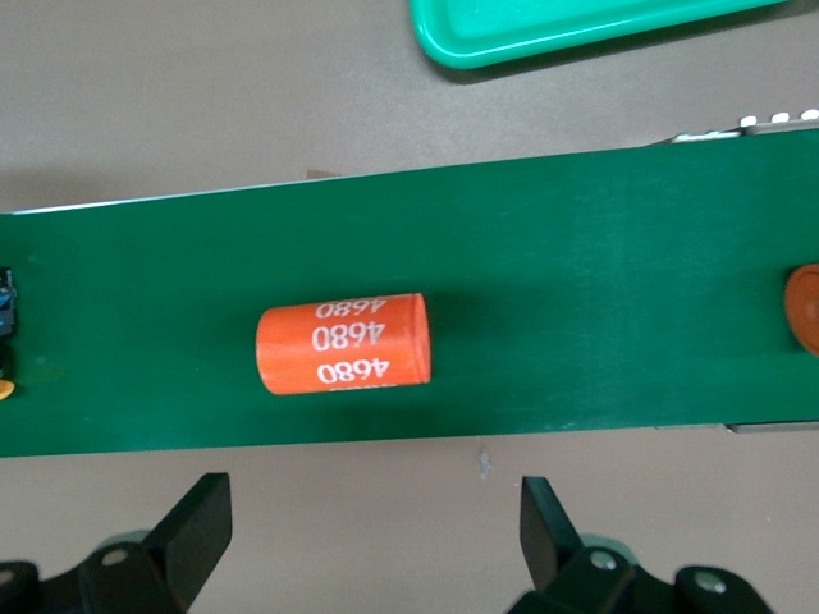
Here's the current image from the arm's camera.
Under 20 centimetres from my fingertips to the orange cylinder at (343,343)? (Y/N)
Y
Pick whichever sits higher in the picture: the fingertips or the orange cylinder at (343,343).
the orange cylinder at (343,343)
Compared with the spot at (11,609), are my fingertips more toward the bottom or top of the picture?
top
